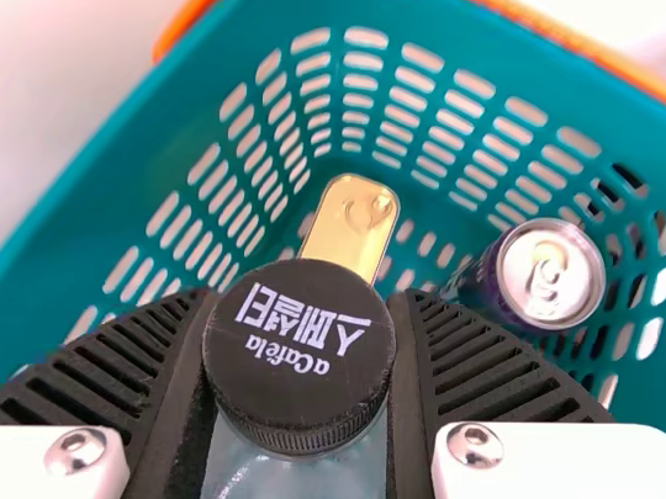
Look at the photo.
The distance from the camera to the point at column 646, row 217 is 10.3 inches.
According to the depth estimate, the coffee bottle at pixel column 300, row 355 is 3.8 inches from the camera.
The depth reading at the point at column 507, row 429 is 2.7 inches.
